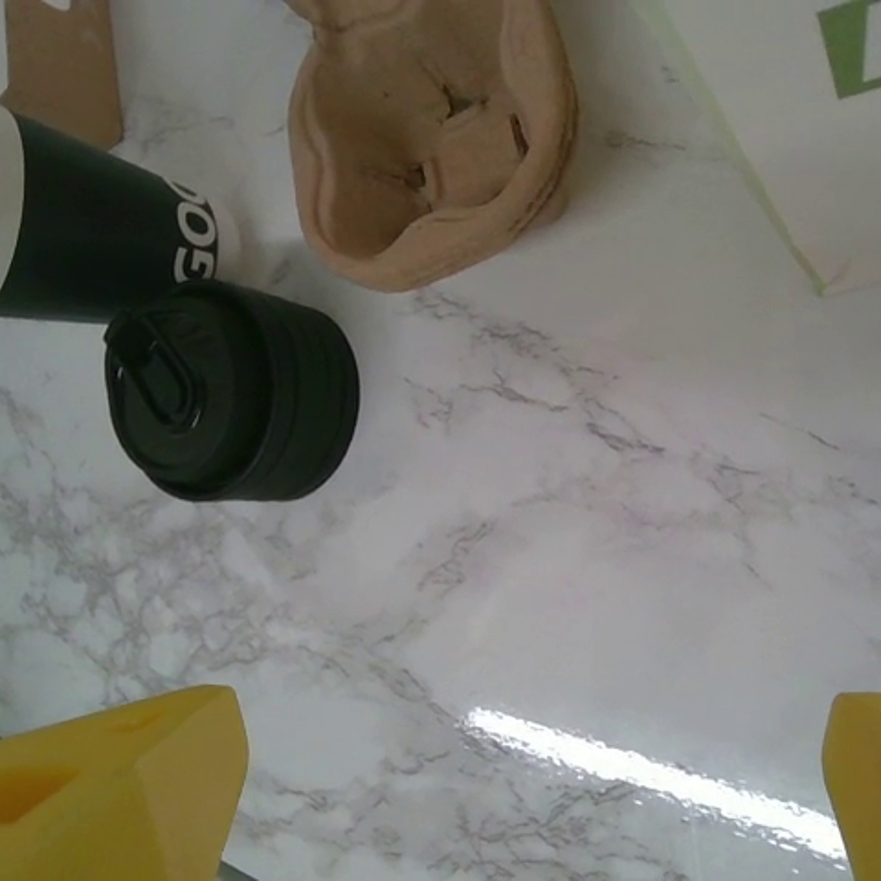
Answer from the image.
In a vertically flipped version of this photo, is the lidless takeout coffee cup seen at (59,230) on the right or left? Left
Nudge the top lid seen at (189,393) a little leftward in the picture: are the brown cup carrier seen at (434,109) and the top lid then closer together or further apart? Further apart
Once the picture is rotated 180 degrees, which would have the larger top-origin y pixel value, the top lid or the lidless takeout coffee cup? The lidless takeout coffee cup
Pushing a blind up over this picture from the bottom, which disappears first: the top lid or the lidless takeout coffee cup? The top lid
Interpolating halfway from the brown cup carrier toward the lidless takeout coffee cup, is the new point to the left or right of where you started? Left
